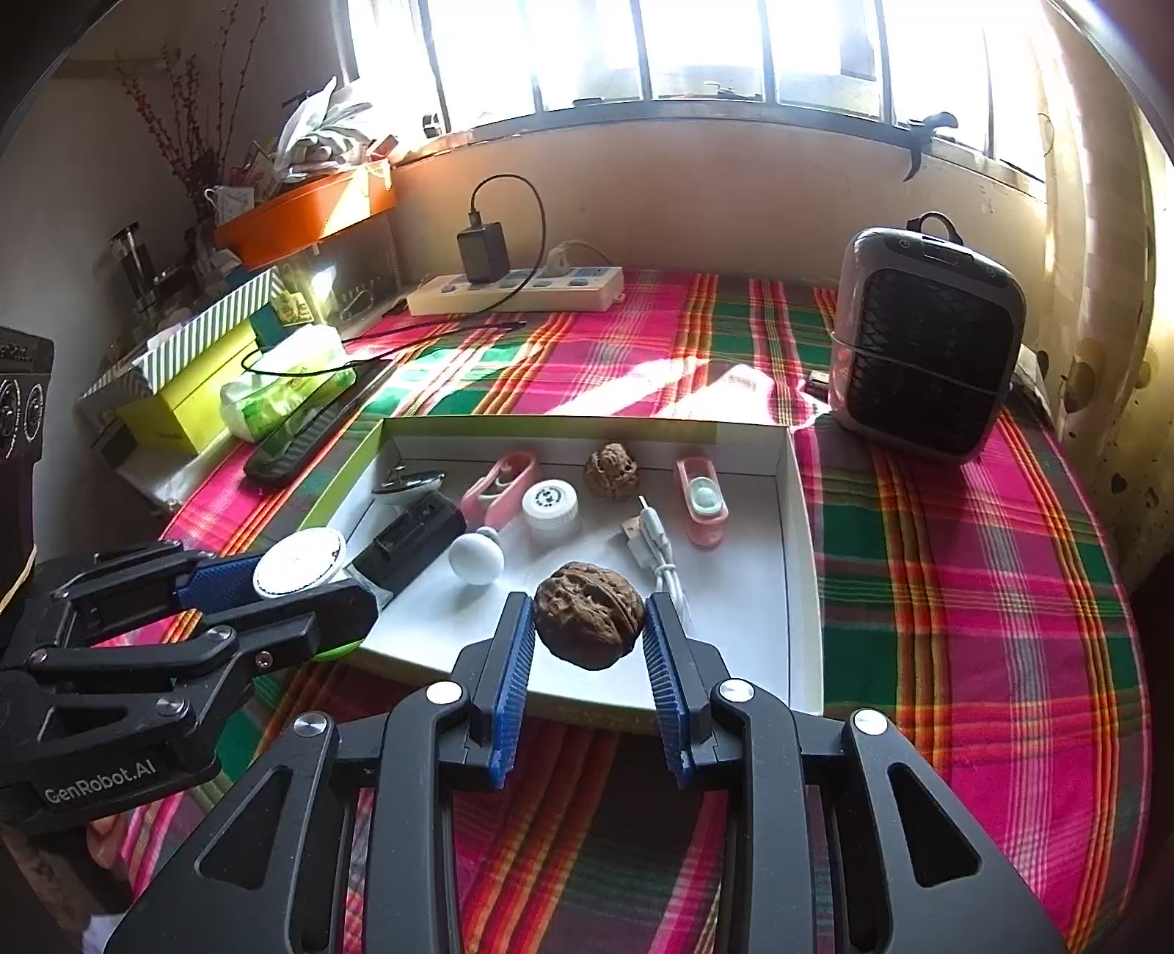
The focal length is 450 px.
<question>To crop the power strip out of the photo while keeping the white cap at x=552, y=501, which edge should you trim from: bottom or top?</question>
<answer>top</answer>
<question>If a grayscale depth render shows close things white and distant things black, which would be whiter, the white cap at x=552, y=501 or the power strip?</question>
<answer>the white cap</answer>
